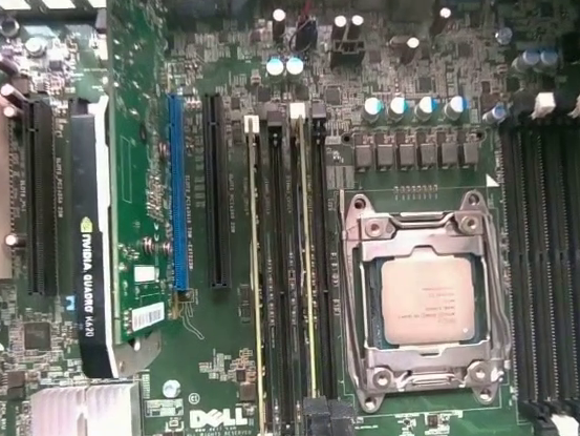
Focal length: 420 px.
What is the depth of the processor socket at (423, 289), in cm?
19.7
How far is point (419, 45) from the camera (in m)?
0.204
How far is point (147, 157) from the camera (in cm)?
15.5
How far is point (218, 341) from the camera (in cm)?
19.6
